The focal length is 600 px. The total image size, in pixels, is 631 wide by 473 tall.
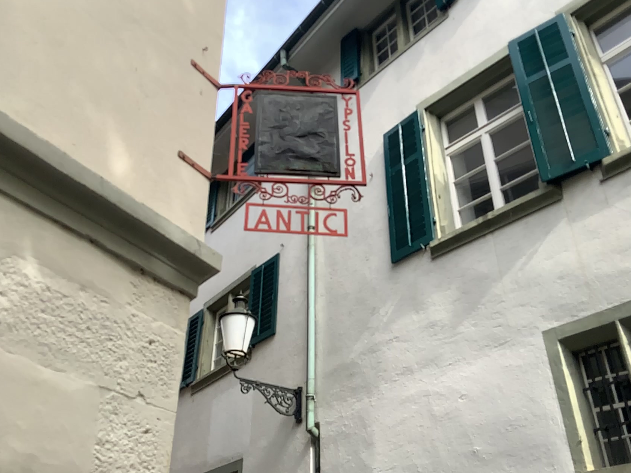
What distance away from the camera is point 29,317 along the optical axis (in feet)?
5.60

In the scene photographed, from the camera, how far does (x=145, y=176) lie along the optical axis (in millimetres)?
2280

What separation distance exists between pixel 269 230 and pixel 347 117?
0.71 metres

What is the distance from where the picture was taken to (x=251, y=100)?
9.52 ft

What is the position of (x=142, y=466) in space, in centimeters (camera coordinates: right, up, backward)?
(-54, -72, -190)

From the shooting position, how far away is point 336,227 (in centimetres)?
262

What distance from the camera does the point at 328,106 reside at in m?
2.88

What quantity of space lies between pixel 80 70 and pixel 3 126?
54 centimetres

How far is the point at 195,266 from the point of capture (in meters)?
2.34

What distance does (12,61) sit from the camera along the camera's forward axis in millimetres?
1920

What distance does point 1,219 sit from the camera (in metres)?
1.71

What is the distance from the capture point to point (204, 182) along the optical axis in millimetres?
2612

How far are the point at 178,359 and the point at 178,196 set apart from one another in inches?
26.0

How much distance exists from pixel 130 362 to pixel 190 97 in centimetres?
128

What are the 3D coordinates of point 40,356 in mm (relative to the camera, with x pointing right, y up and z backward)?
(-776, -340, -1701)

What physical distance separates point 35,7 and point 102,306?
1.07m

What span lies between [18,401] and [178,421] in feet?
2.24

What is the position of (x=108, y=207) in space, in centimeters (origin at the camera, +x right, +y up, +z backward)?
(-69, 10, -201)
